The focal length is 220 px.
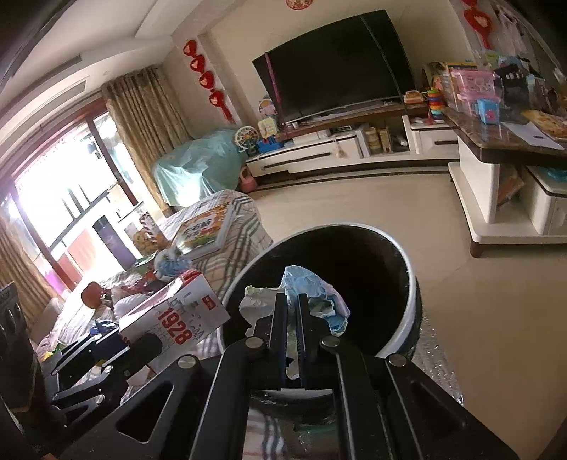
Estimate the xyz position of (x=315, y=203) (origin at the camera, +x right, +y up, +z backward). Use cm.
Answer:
(19.2, 26.8, -147.5)

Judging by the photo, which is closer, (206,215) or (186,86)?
(206,215)

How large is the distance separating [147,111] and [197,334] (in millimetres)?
2986

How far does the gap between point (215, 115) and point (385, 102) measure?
1.89 m

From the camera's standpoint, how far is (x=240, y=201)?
27.32 inches

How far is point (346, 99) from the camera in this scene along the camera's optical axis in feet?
4.40

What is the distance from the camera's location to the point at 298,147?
1.66 metres

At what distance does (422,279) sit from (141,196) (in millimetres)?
2919

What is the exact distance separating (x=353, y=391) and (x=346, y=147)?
5.427 feet

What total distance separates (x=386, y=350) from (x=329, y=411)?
63mm

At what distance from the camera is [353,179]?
1.53 metres

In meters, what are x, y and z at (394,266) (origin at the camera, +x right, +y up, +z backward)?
(0.107, -0.024, -0.199)

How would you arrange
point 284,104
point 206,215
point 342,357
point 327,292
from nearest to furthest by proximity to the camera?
point 342,357 < point 327,292 < point 206,215 < point 284,104

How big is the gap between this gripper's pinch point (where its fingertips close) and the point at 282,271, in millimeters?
147

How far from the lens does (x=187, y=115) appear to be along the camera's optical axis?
235.9 centimetres

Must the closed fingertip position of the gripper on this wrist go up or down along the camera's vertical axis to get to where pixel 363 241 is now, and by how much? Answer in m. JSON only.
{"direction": "up", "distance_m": 0.039}

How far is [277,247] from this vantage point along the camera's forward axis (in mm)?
277

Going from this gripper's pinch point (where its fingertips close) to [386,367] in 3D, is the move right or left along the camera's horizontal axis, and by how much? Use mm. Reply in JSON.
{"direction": "right", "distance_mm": 34}

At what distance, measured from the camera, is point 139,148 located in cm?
197.1

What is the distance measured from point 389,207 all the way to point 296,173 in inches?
39.13

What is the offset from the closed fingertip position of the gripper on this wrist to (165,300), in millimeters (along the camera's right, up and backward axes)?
(-98, -9, -21)

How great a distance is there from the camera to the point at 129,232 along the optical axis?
49.7cm

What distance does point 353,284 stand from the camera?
0.27 m

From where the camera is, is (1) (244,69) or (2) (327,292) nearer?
(2) (327,292)

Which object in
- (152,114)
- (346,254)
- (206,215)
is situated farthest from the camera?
(152,114)

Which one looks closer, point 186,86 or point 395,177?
point 395,177

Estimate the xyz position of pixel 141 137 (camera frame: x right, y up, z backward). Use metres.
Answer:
(-1.754, 1.270, -1.961)
